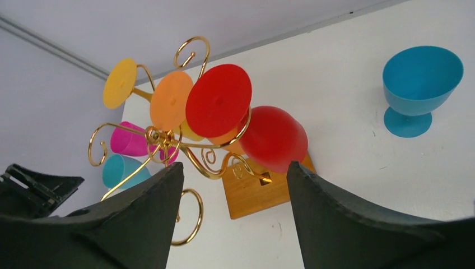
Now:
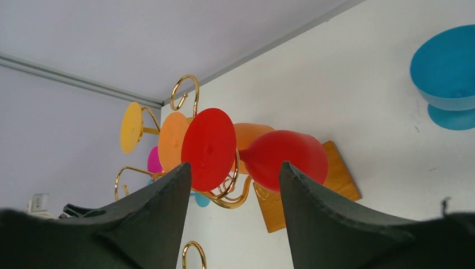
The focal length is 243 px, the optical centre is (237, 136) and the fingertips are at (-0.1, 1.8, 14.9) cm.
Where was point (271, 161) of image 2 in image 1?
[265, 132]
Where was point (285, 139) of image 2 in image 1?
[278, 116]
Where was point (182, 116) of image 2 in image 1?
[186, 75]
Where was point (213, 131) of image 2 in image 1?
[226, 86]
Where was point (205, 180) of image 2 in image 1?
[210, 130]
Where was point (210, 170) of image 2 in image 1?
[217, 120]
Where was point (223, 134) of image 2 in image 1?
[237, 88]
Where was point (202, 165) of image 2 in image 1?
[208, 115]
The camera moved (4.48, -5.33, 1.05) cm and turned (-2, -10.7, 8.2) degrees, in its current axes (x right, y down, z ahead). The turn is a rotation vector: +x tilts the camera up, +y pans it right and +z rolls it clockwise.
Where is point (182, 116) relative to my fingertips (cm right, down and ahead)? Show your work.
In image 1: (186, 75)
Lens distortion: small
With the camera's turn undone = (186, 75) rotated by (2, 10.7, -8.2) degrees = (223, 72)
Parallax in y = 72 - 116 = -44 px
Pixels from centre = 72 - 136 = -64 px
Depth = (focal length * move down - pixels from centre * move ahead) / parallax = (243 * (-5.33) - (-64) * 1.05) / (-44) = (-1295.19 - (-67.2)) / (-44) = -1227.99 / (-44) = 27.9 cm
Right of the camera = (x - centre x) * depth / focal length = (182 - 237) * 27.9 / 243 = -6.3 cm
Down from the camera = (y - centre y) * depth / focal length = (116 - 136) * 27.9 / 243 = -2.3 cm
Offset = (right, down, depth) - fingertips = (-6.3, -2.3, 27.9) - (-0.1, 1.8, 14.9) = (-6.2, -4.1, 13.0) cm
Is that point where the fingertips would close? no
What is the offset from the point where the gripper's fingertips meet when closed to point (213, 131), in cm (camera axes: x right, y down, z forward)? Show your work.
In image 1: (226, 86)
Lens distortion: small
With the camera's turn undone = (226, 86) rotated by (2, 10.7, -8.2) degrees = (264, 76)
Parallax in y = 76 - 131 = -55 px
Pixels from centre = 76 - 136 = -60 px
Depth = (focal length * move down - pixels from centre * move ahead) / parallax = (243 * (-5.33) - (-60) * 1.05) / (-55) = (-1295.19 - (-63)) / (-55) = -1232.19 / (-55) = 22.4 cm
Right of the camera = (x - centre x) * depth / focal length = (213 - 237) * 22.4 / 243 = -2.2 cm
Down from the camera = (y - centre y) * depth / focal length = (131 - 136) * 22.4 / 243 = -0.5 cm
Offset = (right, down, depth) - fingertips = (-2.2, -0.5, 22.4) - (-0.1, 1.8, 14.9) = (-2.1, -2.3, 7.5) cm
Is that point where the fingertips would close? no
